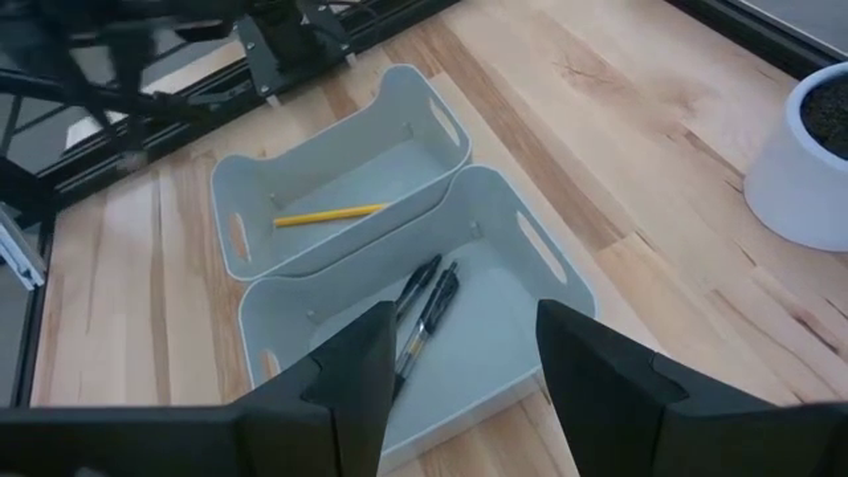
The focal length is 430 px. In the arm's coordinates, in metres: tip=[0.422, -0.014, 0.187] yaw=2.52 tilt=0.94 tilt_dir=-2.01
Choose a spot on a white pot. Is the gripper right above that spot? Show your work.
White pot: at (796, 179)
Spot straight below the gripper: (519, 434)
Error right in the picture ≈ 0.186 m
Error up in the picture ≈ 0.130 m
Picture right, in the arm's axes = (cos(yaw), sin(yaw)) = (cos(2.52), sin(2.52)) = (-0.813, 0.582)
Picture up, in the arm's axes = (-sin(yaw), cos(yaw)) = (-0.582, -0.813)
Move = error right · picture right + error up · picture up = 0.186 · (-0.813, 0.582) + 0.130 · (-0.582, -0.813) = (-0.227, 0.003) m
Goal = tip + move = (0.422, -0.014) + (-0.227, 0.003) = (0.195, -0.011) m
Length of the move = √((-0.227)² + 0.003²) = 0.227 m
Lined up (within 0.02 m)? 0.227 ≥ 0.02, so no
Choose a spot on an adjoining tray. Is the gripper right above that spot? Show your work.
Adjoining tray: at (478, 369)
Spot straight below the gripper: (519, 434)
Error right in the picture ≈ -0.022 m
Error up in the picture ≈ 0.043 m
Picture right, in the arm's axes = (cos(yaw), sin(yaw)) = (cos(2.52), sin(2.52)) = (-0.813, 0.582)
Picture up, in the arm's axes = (-sin(yaw), cos(yaw)) = (-0.582, -0.813)
Move = error right · picture right + error up · picture up = -0.022 · (-0.813, 0.582) + 0.043 · (-0.582, -0.813) = (-0.007, -0.048) m
Goal = tip + move = (0.422, -0.014) + (-0.007, -0.048) = (0.415, -0.062) m
Length of the move = √((-0.007)² + (-0.048)²) = 0.049 m
Lined up (within 0.02 m)? 0.049 ≥ 0.02, so no
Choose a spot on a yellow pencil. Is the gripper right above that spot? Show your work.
Yellow pencil: at (308, 217)
Spot straight below the gripper: (519, 434)
Error right in the picture ≈ -0.174 m
Error up in the picture ≈ 0.194 m
Picture right, in the arm's axes = (cos(yaw), sin(yaw)) = (cos(2.52), sin(2.52)) = (-0.813, 0.582)
Picture up, in the arm's axes = (-sin(yaw), cos(yaw)) = (-0.582, -0.813)
Move = error right · picture right + error up · picture up = -0.174 · (-0.813, 0.582) + 0.194 · (-0.582, -0.813) = (0.029, -0.259) m
Goal = tip + move = (0.422, -0.014) + (0.029, -0.259) = (0.451, -0.273) m
Length of the move = √(0.029² + (-0.259)²) = 0.261 m
Lined up (within 0.02 m)? 0.261 ≥ 0.02, so no
